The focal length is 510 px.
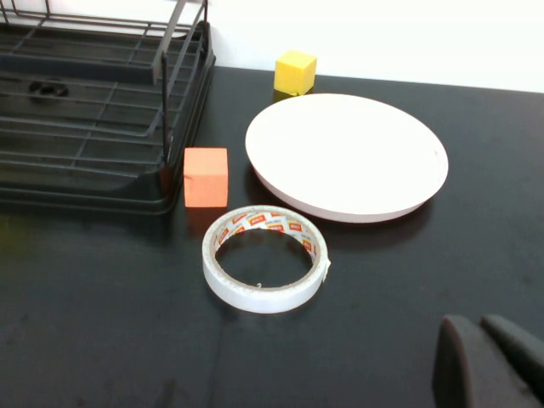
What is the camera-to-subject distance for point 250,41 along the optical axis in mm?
649

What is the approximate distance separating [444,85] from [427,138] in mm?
187

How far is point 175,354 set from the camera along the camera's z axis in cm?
33.5

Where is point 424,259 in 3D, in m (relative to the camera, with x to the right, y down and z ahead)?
(0.126, 0.036, 0.425)

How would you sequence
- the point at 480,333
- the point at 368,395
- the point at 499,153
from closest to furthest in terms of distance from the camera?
the point at 480,333 < the point at 368,395 < the point at 499,153

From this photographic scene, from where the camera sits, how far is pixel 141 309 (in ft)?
1.176

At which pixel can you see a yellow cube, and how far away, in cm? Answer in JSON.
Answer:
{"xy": [295, 71], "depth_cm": 59.2}

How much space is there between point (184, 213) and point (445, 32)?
1.365ft

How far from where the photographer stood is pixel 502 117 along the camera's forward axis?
0.622 m

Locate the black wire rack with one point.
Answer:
(94, 102)

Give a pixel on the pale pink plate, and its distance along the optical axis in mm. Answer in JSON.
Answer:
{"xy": [346, 155], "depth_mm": 522}

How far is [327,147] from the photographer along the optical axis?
1.736ft

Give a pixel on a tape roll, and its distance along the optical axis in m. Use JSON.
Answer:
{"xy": [265, 269], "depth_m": 0.399}

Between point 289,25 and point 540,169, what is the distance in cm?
33.1

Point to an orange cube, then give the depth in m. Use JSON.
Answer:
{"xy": [206, 178], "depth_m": 0.423}

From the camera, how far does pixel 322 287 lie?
0.391 metres

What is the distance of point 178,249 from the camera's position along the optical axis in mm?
405

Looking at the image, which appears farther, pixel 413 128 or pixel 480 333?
pixel 413 128

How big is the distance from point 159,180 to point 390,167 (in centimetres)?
22.9

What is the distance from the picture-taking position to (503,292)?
1.334 feet

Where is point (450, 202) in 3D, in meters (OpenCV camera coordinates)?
(0.169, -0.012, 0.486)

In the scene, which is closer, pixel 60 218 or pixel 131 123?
pixel 60 218
